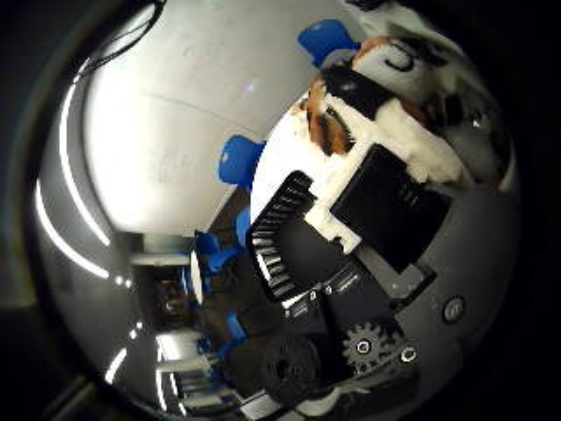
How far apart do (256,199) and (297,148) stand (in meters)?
0.34

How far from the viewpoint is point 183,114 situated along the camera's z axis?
117.2cm

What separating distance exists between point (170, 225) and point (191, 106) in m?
3.32

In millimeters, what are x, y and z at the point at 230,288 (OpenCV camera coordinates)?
(-1024, 1751, 2509)

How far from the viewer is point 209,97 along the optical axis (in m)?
1.13

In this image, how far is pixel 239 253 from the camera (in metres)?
1.01

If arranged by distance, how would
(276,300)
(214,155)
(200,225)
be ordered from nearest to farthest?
(276,300), (214,155), (200,225)

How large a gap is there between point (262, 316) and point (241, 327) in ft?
1.51

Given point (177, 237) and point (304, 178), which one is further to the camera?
point (177, 237)

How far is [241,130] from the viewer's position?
5.465ft

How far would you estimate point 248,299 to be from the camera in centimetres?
201.8

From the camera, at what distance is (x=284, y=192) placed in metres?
0.43

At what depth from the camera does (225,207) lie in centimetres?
307.2

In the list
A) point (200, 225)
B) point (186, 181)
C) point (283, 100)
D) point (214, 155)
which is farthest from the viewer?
point (200, 225)

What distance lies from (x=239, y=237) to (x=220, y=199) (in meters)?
1.77

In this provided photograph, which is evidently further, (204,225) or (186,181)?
(204,225)

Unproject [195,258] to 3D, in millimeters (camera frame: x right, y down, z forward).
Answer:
(-1370, 847, 1905)

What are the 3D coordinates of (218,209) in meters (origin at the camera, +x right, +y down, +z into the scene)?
(-1.495, 0.043, 3.164)

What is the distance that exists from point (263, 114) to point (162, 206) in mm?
2839

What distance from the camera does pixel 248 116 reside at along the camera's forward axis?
151.6cm

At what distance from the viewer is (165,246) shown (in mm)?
4486

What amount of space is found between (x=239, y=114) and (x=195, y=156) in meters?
0.94

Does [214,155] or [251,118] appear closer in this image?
[251,118]
